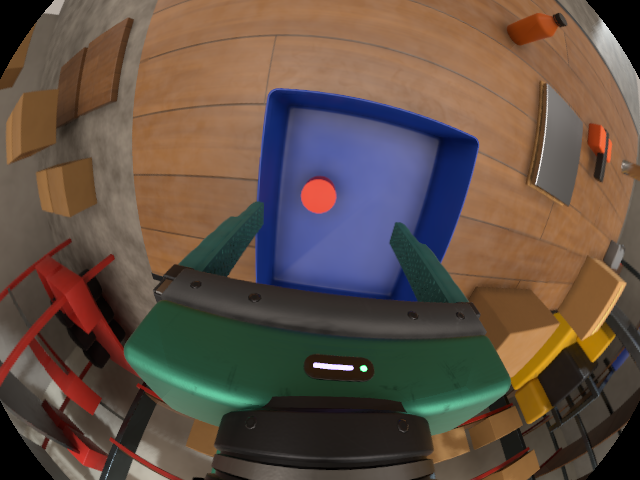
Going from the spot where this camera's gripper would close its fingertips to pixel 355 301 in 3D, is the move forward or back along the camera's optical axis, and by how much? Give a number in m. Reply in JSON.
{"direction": "back", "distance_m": 0.130}

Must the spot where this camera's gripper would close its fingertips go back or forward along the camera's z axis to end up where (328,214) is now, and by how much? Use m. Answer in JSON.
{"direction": "forward", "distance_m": 0.186}

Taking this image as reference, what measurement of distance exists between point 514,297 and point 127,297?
10.329ft

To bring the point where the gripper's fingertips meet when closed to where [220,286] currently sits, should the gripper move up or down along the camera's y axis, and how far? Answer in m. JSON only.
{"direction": "down", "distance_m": 0.034}

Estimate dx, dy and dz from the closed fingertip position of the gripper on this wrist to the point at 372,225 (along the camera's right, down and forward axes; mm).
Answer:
(90, -11, 191)

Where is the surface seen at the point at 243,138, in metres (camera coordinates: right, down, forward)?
(-0.137, -0.181, 0.339)

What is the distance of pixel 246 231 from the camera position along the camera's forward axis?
0.527 ft

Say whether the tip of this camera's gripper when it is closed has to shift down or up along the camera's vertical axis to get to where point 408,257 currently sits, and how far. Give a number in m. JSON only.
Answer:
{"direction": "down", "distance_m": 0.031}

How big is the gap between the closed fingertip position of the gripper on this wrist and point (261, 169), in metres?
0.12

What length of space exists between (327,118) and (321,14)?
213 millimetres

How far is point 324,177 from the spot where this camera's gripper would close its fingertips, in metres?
0.17

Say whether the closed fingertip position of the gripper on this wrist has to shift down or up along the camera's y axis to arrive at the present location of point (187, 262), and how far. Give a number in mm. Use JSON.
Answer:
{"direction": "down", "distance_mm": 28}

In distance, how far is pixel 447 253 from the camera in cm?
42.2

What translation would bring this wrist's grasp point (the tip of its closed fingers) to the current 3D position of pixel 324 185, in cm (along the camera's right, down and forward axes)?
(-0.1, -6.9, 12.5)

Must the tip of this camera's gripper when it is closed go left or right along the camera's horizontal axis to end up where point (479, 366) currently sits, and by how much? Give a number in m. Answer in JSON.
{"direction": "right", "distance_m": 0.045}

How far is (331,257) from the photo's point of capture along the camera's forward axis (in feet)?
1.42

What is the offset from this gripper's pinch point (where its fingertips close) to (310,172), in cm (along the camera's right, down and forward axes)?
(-2.5, -10.0, 15.3)

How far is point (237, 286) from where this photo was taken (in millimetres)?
75

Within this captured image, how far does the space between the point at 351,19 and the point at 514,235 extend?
0.60 m

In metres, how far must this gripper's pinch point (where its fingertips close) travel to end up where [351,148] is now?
0.20
